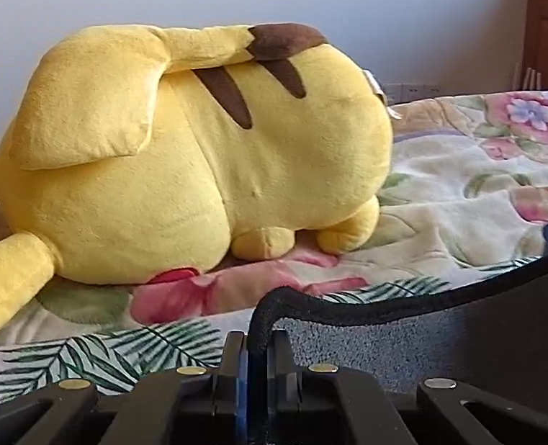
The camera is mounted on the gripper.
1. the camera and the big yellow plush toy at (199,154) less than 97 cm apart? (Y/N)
Y
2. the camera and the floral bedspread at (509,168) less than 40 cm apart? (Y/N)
N
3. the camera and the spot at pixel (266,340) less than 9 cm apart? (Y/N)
N
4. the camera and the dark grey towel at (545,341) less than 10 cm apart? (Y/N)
N
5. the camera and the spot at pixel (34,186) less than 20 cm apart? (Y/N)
N
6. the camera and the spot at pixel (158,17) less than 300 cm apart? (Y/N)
Y
